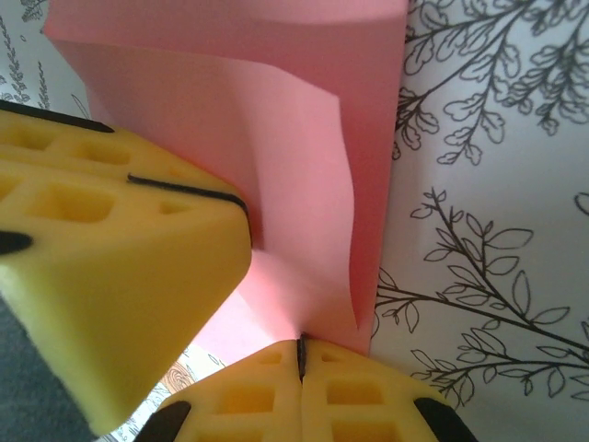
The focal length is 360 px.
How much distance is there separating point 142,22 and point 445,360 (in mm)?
100

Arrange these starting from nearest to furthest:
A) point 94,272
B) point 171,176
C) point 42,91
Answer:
point 94,272, point 171,176, point 42,91

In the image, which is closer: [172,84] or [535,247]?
[535,247]

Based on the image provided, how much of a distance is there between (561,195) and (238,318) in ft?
0.268

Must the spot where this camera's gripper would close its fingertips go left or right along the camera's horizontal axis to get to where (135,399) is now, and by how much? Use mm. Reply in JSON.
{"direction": "left", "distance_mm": 27}

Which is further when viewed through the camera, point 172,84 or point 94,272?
point 172,84

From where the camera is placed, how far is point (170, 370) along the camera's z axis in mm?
145

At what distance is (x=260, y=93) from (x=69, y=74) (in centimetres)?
8.2

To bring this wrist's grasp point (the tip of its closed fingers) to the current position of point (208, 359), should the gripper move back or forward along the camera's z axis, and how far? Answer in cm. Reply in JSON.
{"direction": "forward", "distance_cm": 3.2}

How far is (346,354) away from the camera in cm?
8.0

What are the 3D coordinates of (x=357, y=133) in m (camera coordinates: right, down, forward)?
(0.011, -0.015, 0.063)

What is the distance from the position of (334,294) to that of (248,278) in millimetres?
24

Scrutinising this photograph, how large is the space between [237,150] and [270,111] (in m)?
0.011

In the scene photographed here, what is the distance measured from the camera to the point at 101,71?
9.1 cm

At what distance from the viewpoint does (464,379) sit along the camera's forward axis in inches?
2.79

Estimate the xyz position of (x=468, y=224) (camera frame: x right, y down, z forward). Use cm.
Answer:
(2.9, 0.1, 6.0)

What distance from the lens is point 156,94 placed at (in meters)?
0.082

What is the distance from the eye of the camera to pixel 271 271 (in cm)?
8.5

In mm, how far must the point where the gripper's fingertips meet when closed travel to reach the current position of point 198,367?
56

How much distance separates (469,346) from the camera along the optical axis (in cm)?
6.8

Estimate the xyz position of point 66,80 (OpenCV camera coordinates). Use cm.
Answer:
(-7.4, -4.5, 11.4)

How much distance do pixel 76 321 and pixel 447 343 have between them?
64 mm

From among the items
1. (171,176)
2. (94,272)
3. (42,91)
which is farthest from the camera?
(42,91)

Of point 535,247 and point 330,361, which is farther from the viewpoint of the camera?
point 330,361

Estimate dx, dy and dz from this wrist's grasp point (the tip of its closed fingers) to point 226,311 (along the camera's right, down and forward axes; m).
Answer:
(-0.022, -0.009, 0.013)

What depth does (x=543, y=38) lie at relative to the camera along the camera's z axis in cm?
4.7

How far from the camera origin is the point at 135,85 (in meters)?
0.085
